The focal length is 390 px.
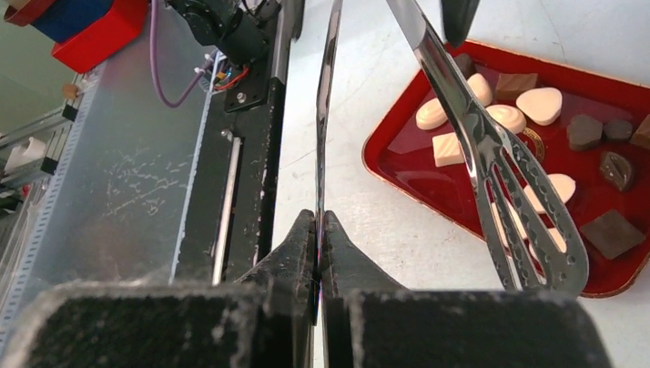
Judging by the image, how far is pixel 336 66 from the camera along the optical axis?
1.619ft

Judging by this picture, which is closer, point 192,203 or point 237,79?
point 192,203

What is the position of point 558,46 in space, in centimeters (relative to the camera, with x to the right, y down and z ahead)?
(22.0, -13.0, 36.5)

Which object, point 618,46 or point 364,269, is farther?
point 618,46

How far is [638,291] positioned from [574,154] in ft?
0.358

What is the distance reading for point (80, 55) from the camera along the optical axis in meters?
0.821

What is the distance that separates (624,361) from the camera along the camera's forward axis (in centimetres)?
26.0

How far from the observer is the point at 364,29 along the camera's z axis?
49.6 cm

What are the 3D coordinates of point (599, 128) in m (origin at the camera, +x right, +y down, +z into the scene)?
(0.213, -0.043, 0.303)

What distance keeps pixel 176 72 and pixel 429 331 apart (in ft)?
2.378

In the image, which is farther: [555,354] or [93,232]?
[93,232]

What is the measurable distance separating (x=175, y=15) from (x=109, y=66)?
7.36 inches

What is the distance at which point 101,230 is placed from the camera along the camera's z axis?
1.924 feet

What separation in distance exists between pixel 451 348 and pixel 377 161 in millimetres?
377

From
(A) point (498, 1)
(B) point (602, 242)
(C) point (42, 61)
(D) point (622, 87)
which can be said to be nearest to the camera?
(B) point (602, 242)

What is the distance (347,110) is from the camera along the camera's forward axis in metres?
0.458

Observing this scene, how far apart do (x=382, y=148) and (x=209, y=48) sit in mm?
398

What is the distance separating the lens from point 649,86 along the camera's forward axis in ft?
1.034

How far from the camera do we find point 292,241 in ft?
0.360

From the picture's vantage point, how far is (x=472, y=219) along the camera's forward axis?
0.338m

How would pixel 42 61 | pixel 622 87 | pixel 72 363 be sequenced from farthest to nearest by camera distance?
pixel 42 61 > pixel 622 87 > pixel 72 363

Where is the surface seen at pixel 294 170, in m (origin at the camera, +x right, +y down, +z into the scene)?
(-0.036, -0.016, 0.458)

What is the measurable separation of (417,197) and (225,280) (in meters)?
0.236
